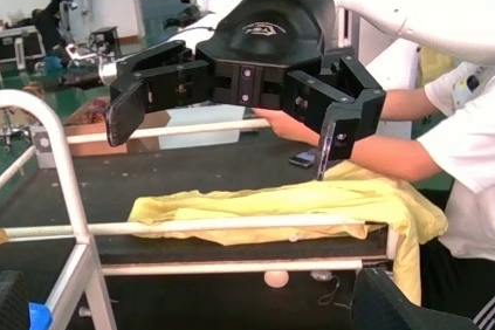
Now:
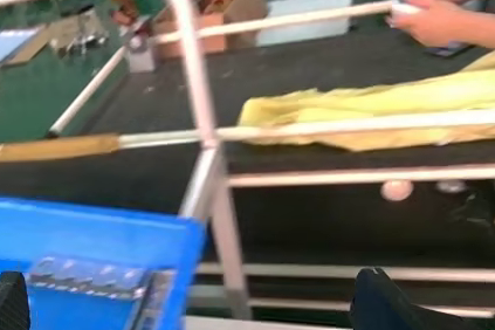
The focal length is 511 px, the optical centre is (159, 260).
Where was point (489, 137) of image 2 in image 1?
[329, 235]
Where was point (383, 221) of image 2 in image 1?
[263, 307]
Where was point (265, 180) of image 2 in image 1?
[149, 270]
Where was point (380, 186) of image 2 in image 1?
[263, 275]
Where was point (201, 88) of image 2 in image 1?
[74, 193]
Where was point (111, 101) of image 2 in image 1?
[19, 194]
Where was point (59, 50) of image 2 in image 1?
out of view
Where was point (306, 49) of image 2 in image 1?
[195, 155]
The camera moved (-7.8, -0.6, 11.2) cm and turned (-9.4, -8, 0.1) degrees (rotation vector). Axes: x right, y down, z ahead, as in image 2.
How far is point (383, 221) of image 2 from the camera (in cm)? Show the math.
Same point in image 1: (263, 307)
Lens distortion: small
Without the rotation = (263, 307) rotated by (9.4, 8, -0.1) degrees = (340, 223)
Parallax in x = 340 − 383 = -43 px
Pixels from centre = 340 − 159 = 181 px
Depth = (focal length × move right − pixels from centre × move ahead) ÷ parallax = (511 × (-7.8) − 181 × 11.2) ÷ (-43) = (-3985.8 − 2027.2) ÷ (-43) = -6013 ÷ (-43) = 139.8 cm
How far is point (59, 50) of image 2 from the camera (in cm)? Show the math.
Same point in image 1: out of view, so can't triangulate
Estimated depth ≈ 503.9 cm
